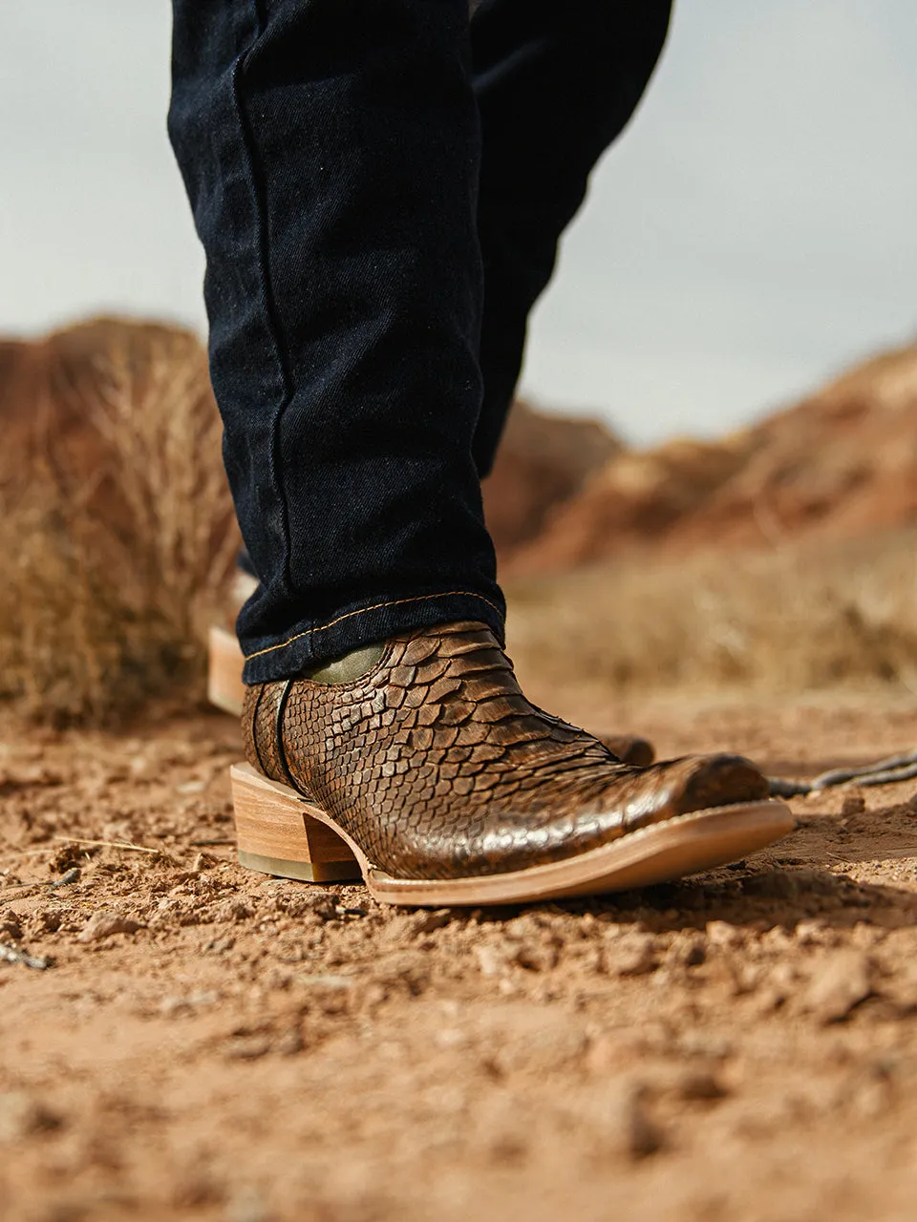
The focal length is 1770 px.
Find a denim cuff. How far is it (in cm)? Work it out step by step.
Location: (367, 632)
Endpoints: (245, 663), (501, 600)
Span in pixels = sqrt((501 - 245)**2 + (663 - 600)**2) = 264 px
True span ~ 14.1 cm
Distance = focal length * true span / span in pixels = 1770 * 14.1 / 264 = 94.5 cm
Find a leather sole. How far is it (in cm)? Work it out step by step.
Location: (592, 872)
Endpoints: (240, 847), (787, 832)
Span in pixels = sqrt((787 - 240)**2 + (847 - 832)**2) = 547 px
True span ~ 26.6 cm
Distance = focal length * true span / span in pixels = 1770 * 26.6 / 547 = 86.1 cm
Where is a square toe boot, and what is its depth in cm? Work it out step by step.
Location: (472, 784)
Endpoints: (247, 754), (790, 828)
Span in pixels = sqrt((790 - 247)**2 + (828 - 754)**2) = 548 px
True span ~ 28.2 cm
Distance = focal length * true span / span in pixels = 1770 * 28.2 / 548 = 91.1 cm
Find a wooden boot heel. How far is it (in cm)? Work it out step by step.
Location: (285, 832)
Endpoints: (230, 782), (358, 878)
Span in pixels = sqrt((358 - 230)**2 + (878 - 782)**2) = 160 px
True span ~ 9.0 cm
Distance = focal length * true span / span in pixels = 1770 * 9.0 / 160 = 99.6 cm
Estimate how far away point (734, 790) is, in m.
0.833
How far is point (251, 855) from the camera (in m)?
1.022
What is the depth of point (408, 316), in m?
0.925
